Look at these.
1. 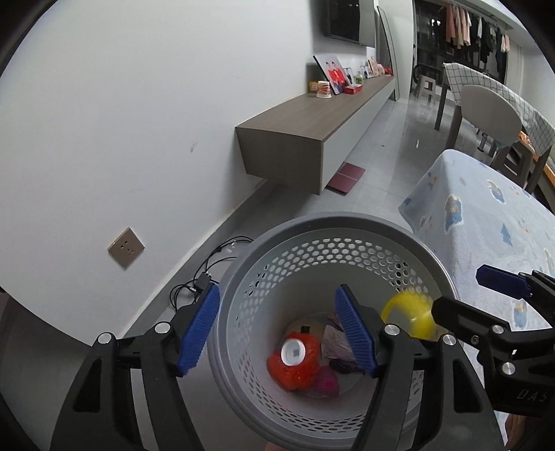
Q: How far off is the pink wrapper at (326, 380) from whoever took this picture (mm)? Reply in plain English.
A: Roughly 292 millimetres from the viewpoint.
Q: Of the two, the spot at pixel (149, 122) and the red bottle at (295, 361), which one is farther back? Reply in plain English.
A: The spot at pixel (149, 122), it's more distant.
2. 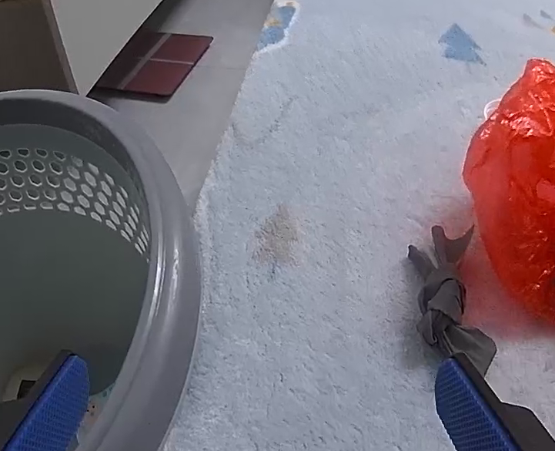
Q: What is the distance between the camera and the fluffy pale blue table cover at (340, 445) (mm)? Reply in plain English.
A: Approximately 146 millimetres.
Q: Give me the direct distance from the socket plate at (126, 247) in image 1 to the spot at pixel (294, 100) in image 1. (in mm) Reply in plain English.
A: Straight line: 882 millimetres.
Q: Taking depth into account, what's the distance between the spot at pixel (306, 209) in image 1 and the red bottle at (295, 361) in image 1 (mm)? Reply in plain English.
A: About 710 millimetres.
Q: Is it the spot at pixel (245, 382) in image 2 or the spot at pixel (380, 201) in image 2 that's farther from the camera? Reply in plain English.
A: I'd go with the spot at pixel (380, 201) in image 2.
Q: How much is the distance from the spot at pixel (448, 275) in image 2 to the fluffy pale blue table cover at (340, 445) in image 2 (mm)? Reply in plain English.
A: 72 millimetres
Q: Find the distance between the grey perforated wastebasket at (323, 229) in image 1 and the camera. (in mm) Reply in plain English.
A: I'd say 261 millimetres.
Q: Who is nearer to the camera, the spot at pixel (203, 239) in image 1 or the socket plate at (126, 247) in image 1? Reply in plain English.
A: The socket plate at (126, 247) in image 1 is in front.
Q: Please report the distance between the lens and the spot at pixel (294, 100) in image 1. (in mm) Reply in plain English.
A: The depth is 836 millimetres.
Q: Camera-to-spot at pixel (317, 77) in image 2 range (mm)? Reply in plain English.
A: Roughly 272 millimetres from the viewpoint.
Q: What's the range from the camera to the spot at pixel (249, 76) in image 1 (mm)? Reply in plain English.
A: Its depth is about 601 millimetres.
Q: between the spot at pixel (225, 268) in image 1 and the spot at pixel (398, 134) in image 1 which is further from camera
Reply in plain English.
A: Probably the spot at pixel (398, 134) in image 1.
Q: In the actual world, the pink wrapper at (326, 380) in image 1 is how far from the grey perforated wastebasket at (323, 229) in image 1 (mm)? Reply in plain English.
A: Around 259 millimetres.
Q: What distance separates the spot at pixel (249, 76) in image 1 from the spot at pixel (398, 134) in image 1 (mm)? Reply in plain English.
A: 1424 millimetres
